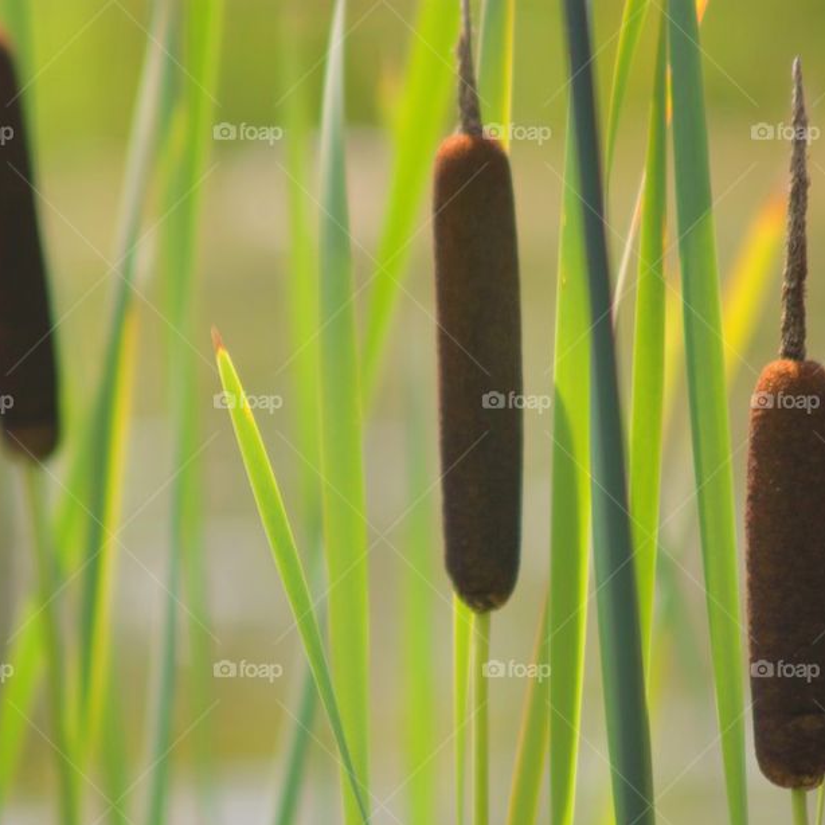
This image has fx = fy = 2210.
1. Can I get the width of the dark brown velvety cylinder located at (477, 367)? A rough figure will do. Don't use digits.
Twenty-four millimetres
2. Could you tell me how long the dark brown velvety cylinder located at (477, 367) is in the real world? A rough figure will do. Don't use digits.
One hundred forty-eight millimetres
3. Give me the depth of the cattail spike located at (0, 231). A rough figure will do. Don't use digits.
Seven hundred sixty-three millimetres
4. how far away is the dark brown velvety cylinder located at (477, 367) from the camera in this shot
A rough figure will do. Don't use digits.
Six hundred ninety millimetres
